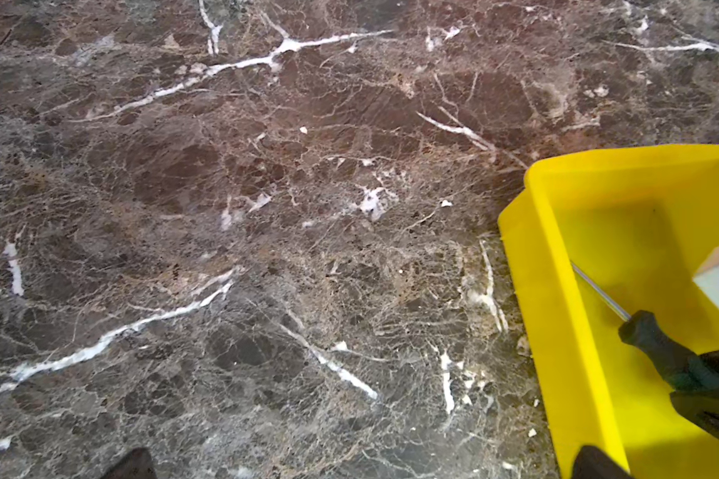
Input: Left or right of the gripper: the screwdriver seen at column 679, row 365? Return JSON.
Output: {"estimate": "right"}
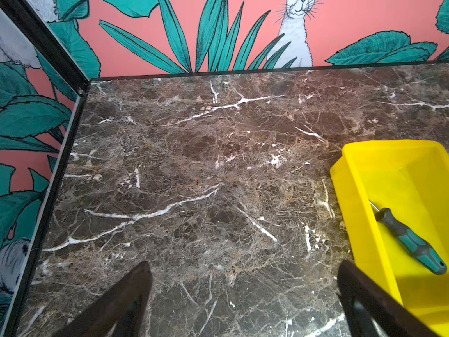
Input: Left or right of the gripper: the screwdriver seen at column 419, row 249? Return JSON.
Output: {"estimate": "right"}
